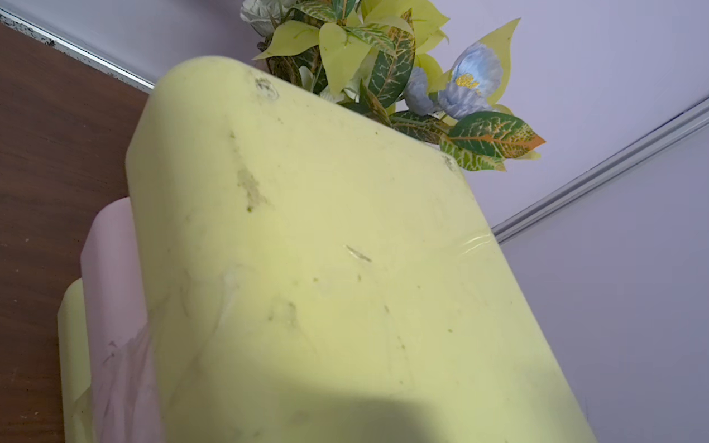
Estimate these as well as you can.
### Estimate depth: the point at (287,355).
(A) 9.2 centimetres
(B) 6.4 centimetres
(A)

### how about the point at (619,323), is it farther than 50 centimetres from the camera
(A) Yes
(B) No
(A)

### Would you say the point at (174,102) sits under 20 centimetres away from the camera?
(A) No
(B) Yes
(B)

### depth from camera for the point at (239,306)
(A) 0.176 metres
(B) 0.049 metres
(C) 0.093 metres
(C)

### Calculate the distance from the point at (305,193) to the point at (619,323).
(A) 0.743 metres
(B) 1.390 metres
(A)

